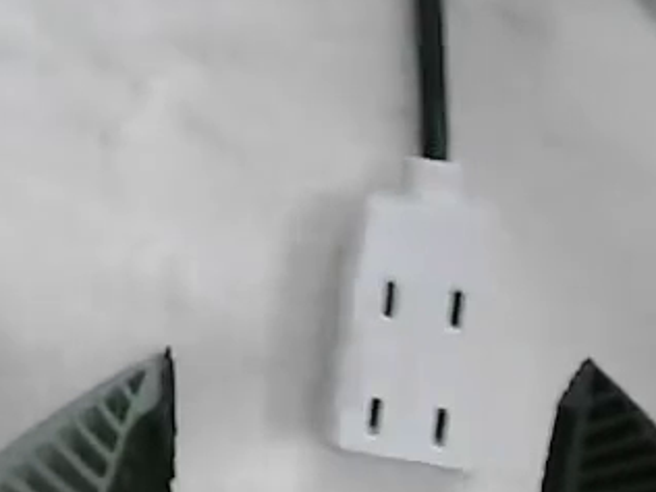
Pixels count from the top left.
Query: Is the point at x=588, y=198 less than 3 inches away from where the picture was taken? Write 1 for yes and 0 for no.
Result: 0
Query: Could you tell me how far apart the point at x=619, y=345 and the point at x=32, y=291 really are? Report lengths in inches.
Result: approx. 4.7 inches
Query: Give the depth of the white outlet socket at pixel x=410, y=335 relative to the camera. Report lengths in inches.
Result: approx. 7.5 inches
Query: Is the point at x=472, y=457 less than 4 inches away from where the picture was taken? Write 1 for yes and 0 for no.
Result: 0
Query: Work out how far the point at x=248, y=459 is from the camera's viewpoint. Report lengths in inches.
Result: approx. 7.7 inches
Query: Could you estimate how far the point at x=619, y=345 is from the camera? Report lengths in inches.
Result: approx. 7.5 inches
